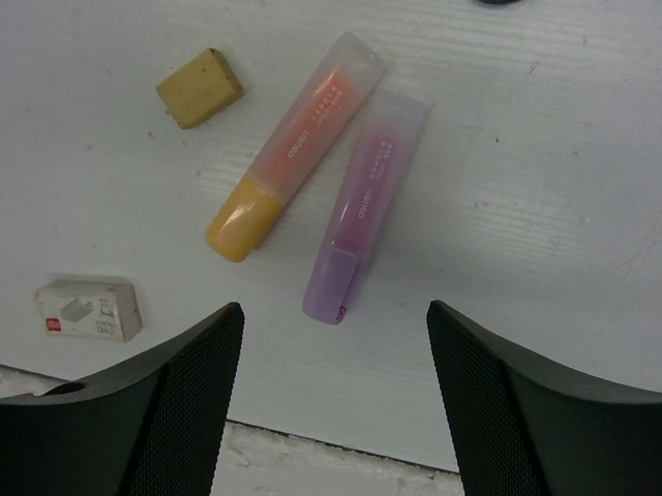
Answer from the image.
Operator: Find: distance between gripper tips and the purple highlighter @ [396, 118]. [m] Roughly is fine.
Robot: 0.09 m
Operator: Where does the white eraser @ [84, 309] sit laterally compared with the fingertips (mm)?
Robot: left by 144 mm
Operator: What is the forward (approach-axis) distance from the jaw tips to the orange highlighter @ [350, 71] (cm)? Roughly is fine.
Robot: 9 cm
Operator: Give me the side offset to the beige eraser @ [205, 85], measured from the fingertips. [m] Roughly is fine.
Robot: left by 0.06 m
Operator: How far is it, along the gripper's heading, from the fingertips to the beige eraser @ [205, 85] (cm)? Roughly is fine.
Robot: 9 cm
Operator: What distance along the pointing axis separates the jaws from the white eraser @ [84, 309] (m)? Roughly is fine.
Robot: 0.04 m
